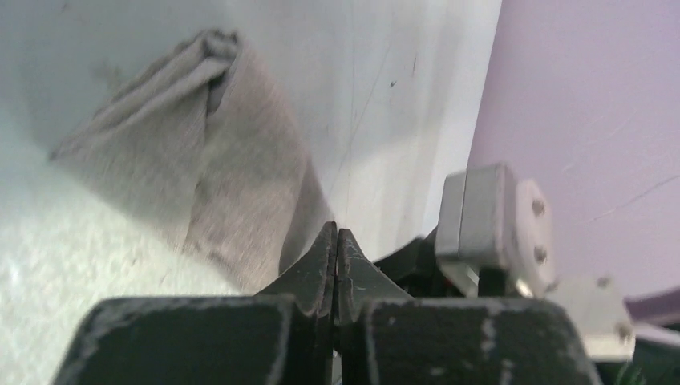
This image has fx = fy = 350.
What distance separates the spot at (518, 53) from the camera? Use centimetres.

60.0

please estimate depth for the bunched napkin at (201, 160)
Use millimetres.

143

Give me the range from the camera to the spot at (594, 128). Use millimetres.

574

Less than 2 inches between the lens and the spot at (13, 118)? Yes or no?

no

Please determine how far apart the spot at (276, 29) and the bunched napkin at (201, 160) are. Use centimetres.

9.0

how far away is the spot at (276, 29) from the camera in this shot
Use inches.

7.3

